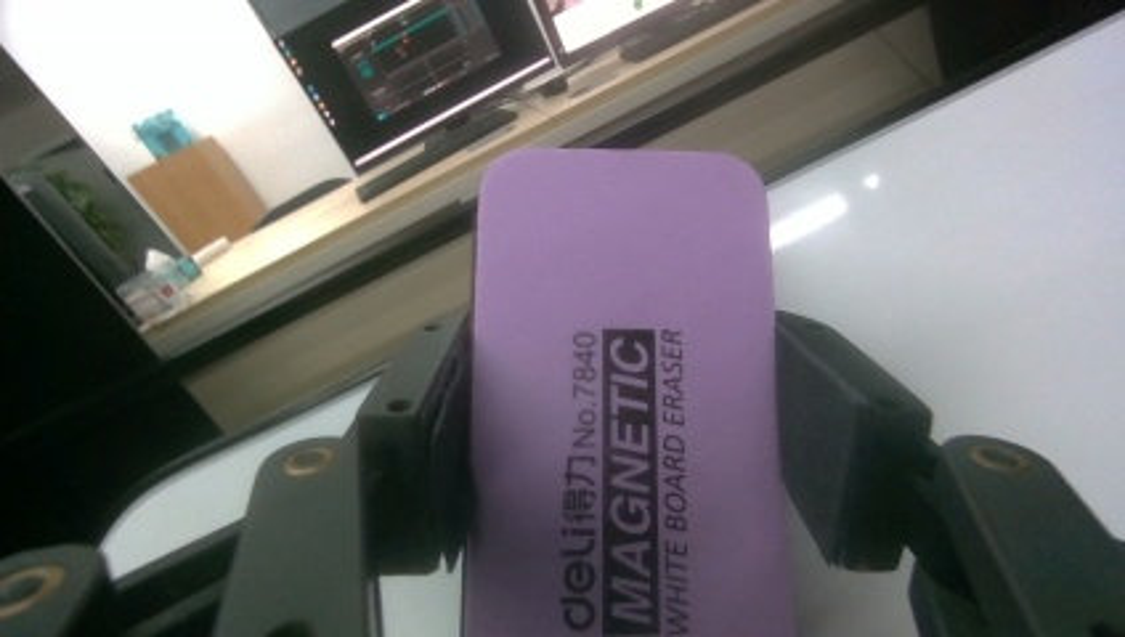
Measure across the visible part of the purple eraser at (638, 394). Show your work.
True size ≈ 4.5 cm
Opposite edges: (473, 394), (773, 394)
Size in the image = 773 - 473 = 300 px
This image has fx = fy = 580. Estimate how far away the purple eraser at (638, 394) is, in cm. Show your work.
Distance = focal length × true size / size in the image = 580 × 4.5 / 300 = 8.7 cm
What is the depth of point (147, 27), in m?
3.741
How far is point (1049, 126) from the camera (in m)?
0.119
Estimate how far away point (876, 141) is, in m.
0.124
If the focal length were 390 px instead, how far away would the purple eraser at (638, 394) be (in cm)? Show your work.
Distance = focal length × true size / size in the image = 390 × 4.5 / 300 = 5.8 cm
